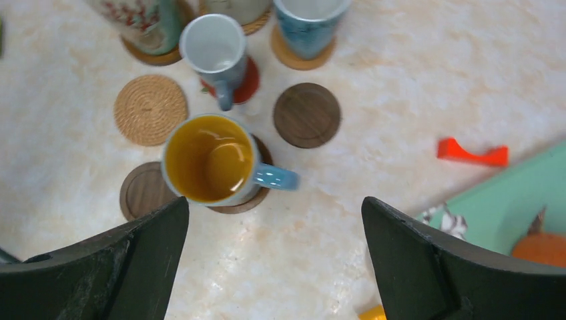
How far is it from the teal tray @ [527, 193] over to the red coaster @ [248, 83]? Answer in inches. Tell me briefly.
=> Around 15.4 inches.
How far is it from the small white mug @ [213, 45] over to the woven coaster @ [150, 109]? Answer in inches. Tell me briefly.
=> Around 5.1 inches.
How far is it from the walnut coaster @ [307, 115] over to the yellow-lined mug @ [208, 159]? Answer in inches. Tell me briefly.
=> Around 5.5 inches.
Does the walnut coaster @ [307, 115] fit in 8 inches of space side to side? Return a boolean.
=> True
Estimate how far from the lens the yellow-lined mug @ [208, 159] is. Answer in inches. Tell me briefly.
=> Around 14.5 inches.
